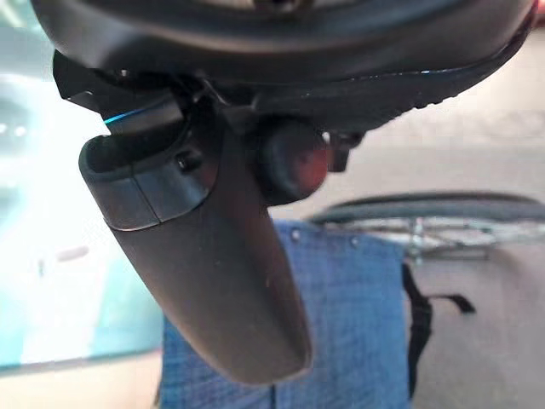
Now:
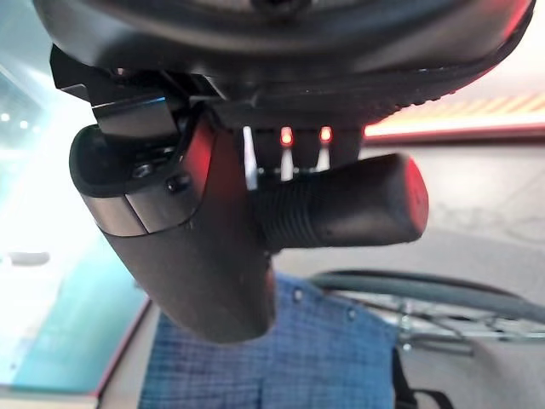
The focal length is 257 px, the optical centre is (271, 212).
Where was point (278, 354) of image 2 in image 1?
hidden
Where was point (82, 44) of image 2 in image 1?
on the gripper
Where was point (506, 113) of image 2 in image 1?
hidden
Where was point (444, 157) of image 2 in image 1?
hidden
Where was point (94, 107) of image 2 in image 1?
on the gripper
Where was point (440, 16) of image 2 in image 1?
on the gripper
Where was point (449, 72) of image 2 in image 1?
on the gripper
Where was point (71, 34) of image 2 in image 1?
on the gripper
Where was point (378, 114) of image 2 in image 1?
on the gripper
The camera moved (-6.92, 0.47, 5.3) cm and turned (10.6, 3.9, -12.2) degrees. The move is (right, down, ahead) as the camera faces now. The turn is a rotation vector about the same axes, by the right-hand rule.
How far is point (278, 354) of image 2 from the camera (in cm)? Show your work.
Same point in image 1: hidden, so can't triangulate
Depth ≈ 19.1 cm
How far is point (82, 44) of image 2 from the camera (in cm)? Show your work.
Same point in image 1: it moves with the camera, so can't triangulate
Depth ≈ 4.5 cm
